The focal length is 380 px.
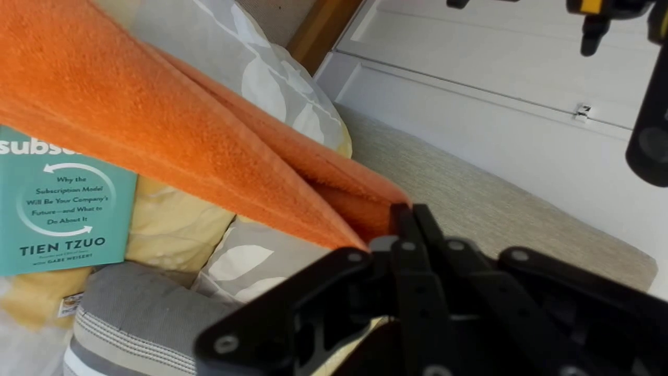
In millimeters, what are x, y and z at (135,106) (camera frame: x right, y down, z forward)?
(-87, -36, 166)

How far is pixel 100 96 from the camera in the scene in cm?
16.7

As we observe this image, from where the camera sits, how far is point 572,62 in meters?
1.08

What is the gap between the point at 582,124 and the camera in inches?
39.74

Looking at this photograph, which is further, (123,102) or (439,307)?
(123,102)

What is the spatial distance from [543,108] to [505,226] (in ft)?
1.56

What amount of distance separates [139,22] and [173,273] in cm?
43.2

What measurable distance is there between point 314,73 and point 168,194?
1.11 meters

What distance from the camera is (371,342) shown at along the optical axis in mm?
88

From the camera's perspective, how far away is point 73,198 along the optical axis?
0.54m

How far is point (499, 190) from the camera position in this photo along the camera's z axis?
2.686ft

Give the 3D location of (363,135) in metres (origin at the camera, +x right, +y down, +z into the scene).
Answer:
(0.069, -0.142, 1.010)

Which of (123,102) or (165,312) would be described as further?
(165,312)

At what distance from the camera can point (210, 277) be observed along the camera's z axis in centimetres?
72.6

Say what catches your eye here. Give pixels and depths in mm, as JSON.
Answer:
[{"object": "towel", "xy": [172, 130], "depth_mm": 167}, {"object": "teal book", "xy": [67, 209], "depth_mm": 539}]

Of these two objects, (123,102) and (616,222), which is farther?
(616,222)

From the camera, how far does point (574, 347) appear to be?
7.5cm

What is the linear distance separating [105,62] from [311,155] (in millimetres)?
98
